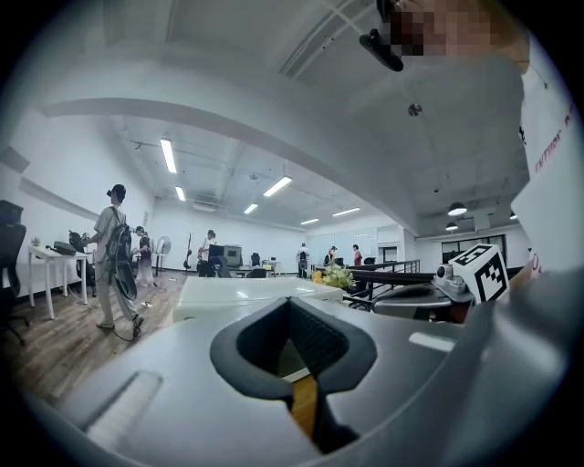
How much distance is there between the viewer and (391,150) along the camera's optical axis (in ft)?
8.184

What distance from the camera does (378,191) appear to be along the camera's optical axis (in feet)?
7.391

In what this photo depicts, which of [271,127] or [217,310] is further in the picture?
[271,127]

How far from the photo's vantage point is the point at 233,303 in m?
0.225

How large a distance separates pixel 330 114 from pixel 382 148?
1.705 meters

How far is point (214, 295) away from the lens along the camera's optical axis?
9.87 inches

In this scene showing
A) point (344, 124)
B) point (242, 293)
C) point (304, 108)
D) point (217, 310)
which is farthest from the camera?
point (344, 124)

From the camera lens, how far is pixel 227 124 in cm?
93.6

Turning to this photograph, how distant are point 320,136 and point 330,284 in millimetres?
1694

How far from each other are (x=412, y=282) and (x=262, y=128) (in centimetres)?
165.5

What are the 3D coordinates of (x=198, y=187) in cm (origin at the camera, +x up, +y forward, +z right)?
(160.2, 431.6, -327.4)

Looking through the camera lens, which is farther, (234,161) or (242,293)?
(234,161)

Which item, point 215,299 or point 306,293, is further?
point 306,293

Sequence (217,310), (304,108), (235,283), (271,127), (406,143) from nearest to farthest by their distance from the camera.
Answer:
(217,310) < (235,283) < (271,127) < (304,108) < (406,143)

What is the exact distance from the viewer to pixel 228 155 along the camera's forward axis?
116.35 inches

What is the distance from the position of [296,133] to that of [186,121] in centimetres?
105.4

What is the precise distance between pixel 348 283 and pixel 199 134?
11.372 feet

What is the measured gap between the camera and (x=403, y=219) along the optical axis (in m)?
3.225

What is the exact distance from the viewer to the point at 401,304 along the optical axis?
135 millimetres

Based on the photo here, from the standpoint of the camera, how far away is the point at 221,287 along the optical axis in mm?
325

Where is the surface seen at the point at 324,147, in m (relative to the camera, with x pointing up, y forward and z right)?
(1.032, 1.497, 0.428)

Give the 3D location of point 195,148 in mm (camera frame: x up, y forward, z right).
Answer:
(1941, 2535, -2166)

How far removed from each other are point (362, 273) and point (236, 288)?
3.149 ft
